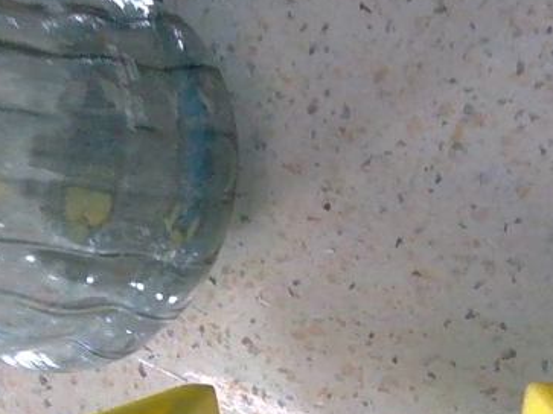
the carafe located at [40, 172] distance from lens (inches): 5
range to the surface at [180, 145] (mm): 142
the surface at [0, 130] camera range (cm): 11
